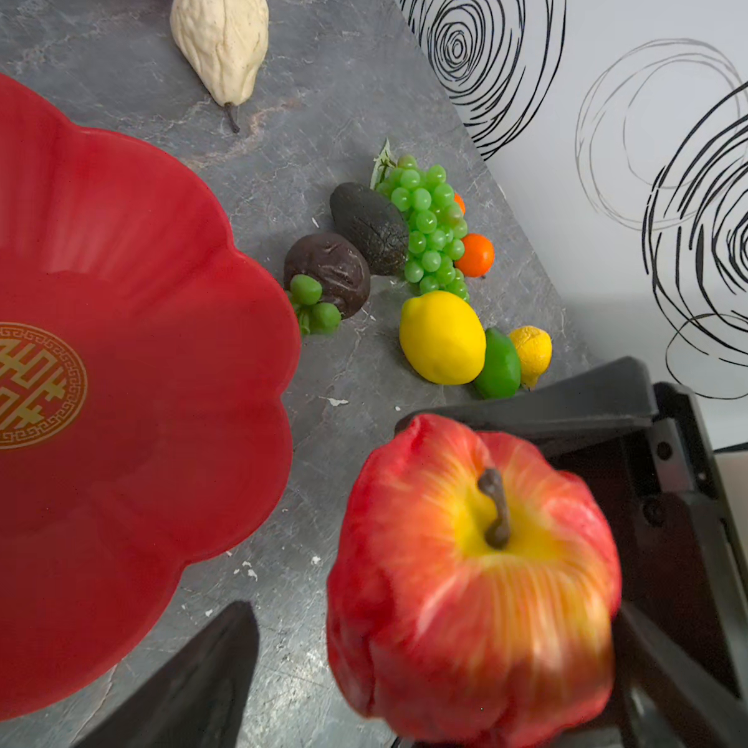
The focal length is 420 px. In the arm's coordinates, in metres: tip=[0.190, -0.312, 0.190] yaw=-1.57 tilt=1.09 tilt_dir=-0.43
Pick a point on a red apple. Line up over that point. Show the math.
Red apple: pixel (470, 650)
Where the gripper would land: (428, 622)
Error right in the picture: about -0.009 m (measured parallel to the ground, though from here the point appears right of the landing spot)
Error up in the picture: about -0.003 m
Picture right, in the arm's axes = (cos(yaw), sin(yaw)) = (cos(-1.57), sin(-1.57)) = (0.001, -1.000)
Picture up, in the arm's axes = (-sin(yaw), cos(yaw)) = (1.000, 0.001)
Move = error right * picture right + error up * picture up = -0.009 * (0.001, -1.000) + (-0.003) * (1.000, 0.001) = (-0.003, 0.009) m
Target = tip + move = (0.190, -0.312) + (-0.003, 0.009) = (0.187, -0.303) m
Length of the move = sqrt((-0.003)^2 + 0.009^2) = 0.009 m
Lined up already (within 0.02 m)? 0.009 < 0.02, so yes
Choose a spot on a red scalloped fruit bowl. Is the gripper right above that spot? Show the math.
Red scalloped fruit bowl: pixel (67, 341)
Where the gripper would land: (428, 622)
Error right in the picture: about -0.096 m
Error up in the picture: about 0.122 m
Picture right, in the arm's axes = (cos(yaw), sin(yaw)) = (cos(-1.57), sin(-1.57)) = (0.001, -1.000)
Picture up, in the arm's axes = (-sin(yaw), cos(yaw)) = (1.000, 0.001)
Move = error right * picture right + error up * picture up = -0.096 * (0.001, -1.000) + 0.122 * (1.000, 0.001) = (0.122, 0.096) m
Target = tip + move = (0.190, -0.312) + (0.122, 0.096) = (0.312, -0.216) m
Length of the move = sqrt(0.122^2 + 0.096^2) = 0.155 m
Lined up (within 0.02 m)? 0.155 >= 0.02, so no
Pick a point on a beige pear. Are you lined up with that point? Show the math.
Beige pear: pixel (220, 29)
Where the gripper would land: (428, 622)
Error right in the picture: about -0.081 m
Error up in the picture: about 0.354 m
Picture right, in the arm's axes = (cos(yaw), sin(yaw)) = (cos(-1.57), sin(-1.57)) = (0.001, -1.000)
Picture up, in the arm's axes = (-sin(yaw), cos(yaw)) = (1.000, 0.001)
Move = error right * picture right + error up * picture up = -0.081 * (0.001, -1.000) + 0.354 * (1.000, 0.001) = (0.354, 0.081) m
Target = tip + move = (0.190, -0.312) + (0.354, 0.081) = (0.544, -0.231) m
Length of the move = sqrt(0.354^2 + 0.081^2) = 0.363 m
Lined up (within 0.02 m)? 0.363 >= 0.02, so no
